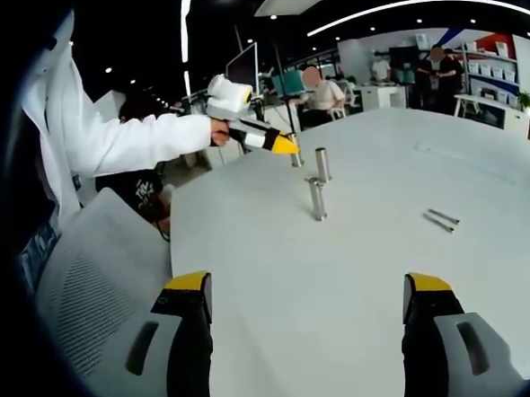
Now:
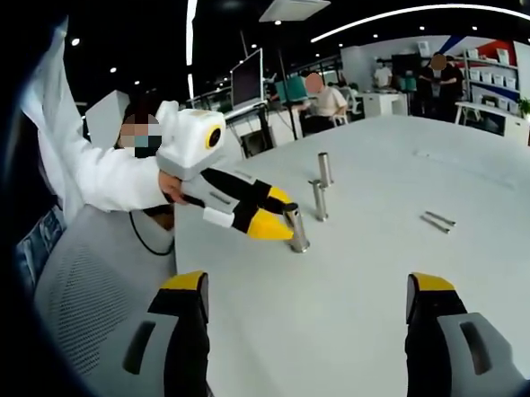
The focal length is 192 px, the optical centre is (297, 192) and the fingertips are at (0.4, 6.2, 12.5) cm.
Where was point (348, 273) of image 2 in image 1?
[348, 275]
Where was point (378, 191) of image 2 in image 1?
[378, 188]
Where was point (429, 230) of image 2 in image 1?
[432, 229]
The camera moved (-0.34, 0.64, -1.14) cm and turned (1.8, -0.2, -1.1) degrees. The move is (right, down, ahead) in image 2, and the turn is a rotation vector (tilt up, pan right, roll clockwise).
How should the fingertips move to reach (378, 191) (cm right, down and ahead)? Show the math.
In image 1: (378, 188)
Lens distortion: small
With the camera's turn undone = (378, 188) rotated by (-1.8, 0.2, 1.1) degrees = (379, 196)
Shift in y = 196 - 191 = 5 px, too small to triangulate
Depth by eye ≈ 31.8 cm
Right of the camera ≈ 14.4 cm
Down from the camera ≈ -0.1 cm
Offset = (right, down, depth) - fingertips = (14.4, -0.1, 31.8) - (0.4, 6.2, 12.5) = (14.0, -6.3, 19.3) cm
If I closed now, would that point be between the fingertips? no
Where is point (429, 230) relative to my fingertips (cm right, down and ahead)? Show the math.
In image 1: (432, 229)
Lens distortion: too large to triangulate
Depth by eye ≈ 21.1 cm
Right of the camera ≈ 17.9 cm
Down from the camera ≈ 5.2 cm
Offset = (right, down, depth) - fingertips = (17.9, 5.2, 21.1) - (0.4, 6.2, 12.5) = (17.5, -1.0, 8.6) cm
If I closed now, would that point be between the fingertips? no
